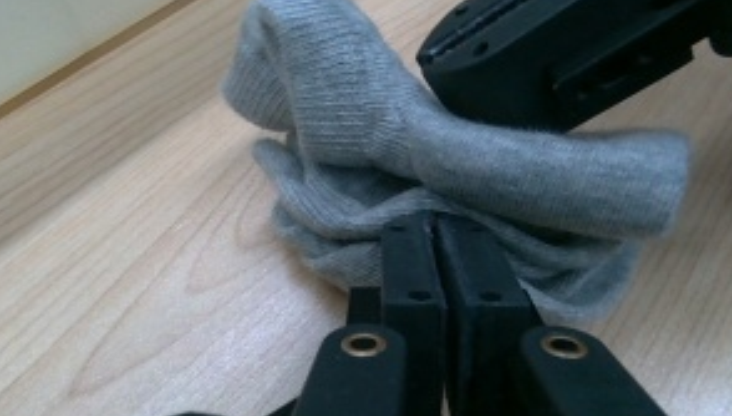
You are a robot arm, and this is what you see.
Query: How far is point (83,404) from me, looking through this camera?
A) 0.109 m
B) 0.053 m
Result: A) 0.109 m
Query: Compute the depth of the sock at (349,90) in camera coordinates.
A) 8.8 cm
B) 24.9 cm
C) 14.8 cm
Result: A) 8.8 cm
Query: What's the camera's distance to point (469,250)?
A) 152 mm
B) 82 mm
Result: B) 82 mm
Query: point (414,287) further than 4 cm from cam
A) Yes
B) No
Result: A) Yes
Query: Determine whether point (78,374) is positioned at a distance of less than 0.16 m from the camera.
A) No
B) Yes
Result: B) Yes
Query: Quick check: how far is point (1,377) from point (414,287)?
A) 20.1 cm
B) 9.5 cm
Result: B) 9.5 cm
